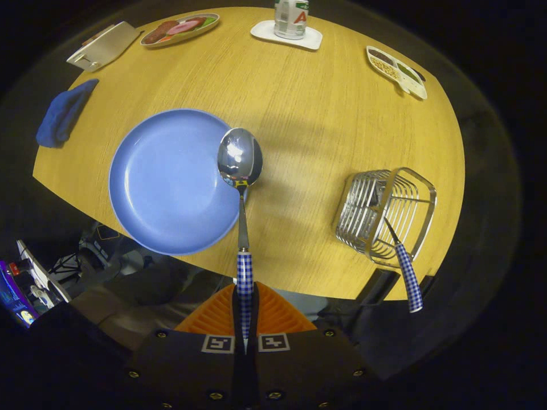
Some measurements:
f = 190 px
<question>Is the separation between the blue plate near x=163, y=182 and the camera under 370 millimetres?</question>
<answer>yep</answer>
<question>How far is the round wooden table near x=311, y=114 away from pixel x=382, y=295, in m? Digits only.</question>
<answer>0.353</answer>
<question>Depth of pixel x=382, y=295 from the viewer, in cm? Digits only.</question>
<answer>25.1</answer>
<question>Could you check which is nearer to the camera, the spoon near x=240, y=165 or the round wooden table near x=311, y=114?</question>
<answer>spoon</answer>
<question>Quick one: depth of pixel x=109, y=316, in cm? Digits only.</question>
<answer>14.5</answer>
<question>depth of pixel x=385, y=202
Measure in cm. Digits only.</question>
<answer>14.4</answer>
